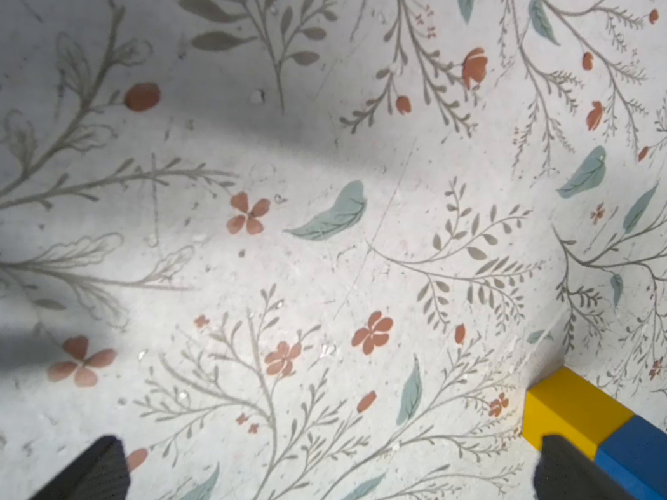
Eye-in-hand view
### In this wrist-cam shot, is the blue block at x=643, y=447 on the left or the right side of the fingers?
right

### how far do I still have to push forward to be even with the blue block at x=643, y=447
Use inches.
2.6

